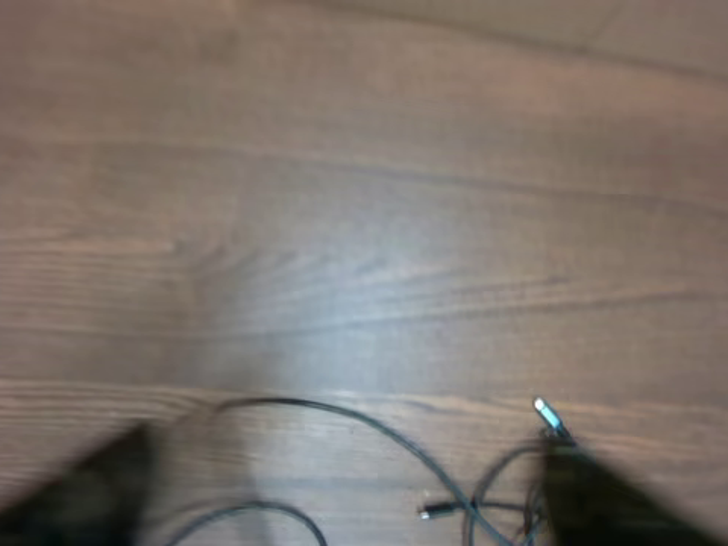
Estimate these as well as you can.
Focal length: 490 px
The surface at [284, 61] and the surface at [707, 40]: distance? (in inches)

17.5 in

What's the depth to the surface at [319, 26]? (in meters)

0.488 m

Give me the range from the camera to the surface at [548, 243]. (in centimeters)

50.1 cm

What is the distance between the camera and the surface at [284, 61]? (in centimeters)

47.5 cm

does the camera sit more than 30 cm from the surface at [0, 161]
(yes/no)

Yes

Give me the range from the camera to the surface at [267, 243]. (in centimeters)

44.3 cm

